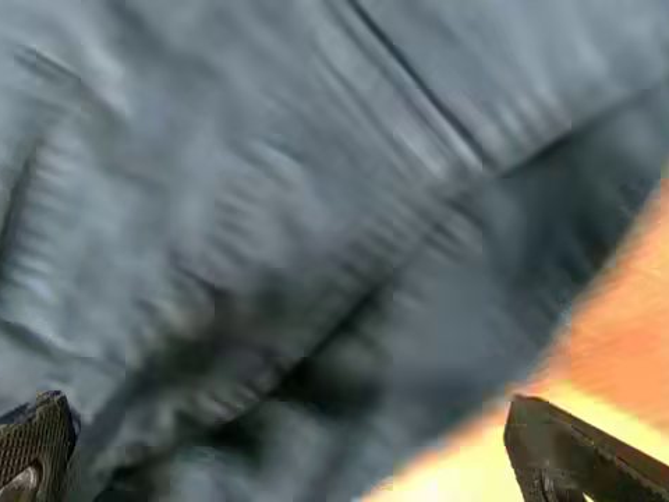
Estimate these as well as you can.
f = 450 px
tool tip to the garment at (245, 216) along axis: 72 mm
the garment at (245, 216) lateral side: Left
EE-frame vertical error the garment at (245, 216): Up by 18 mm
